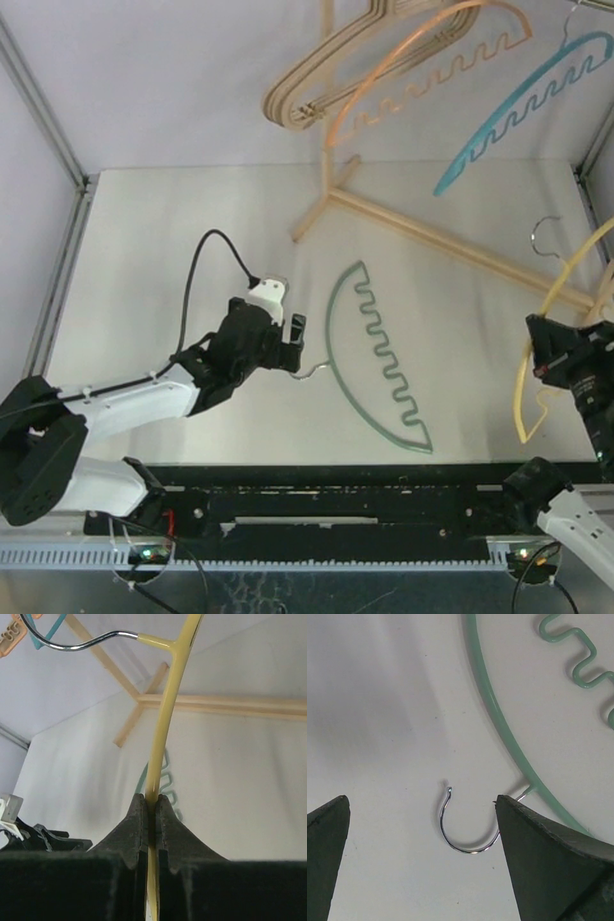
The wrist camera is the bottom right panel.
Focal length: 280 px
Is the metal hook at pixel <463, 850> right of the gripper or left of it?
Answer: The metal hook at pixel <463, 850>? right.
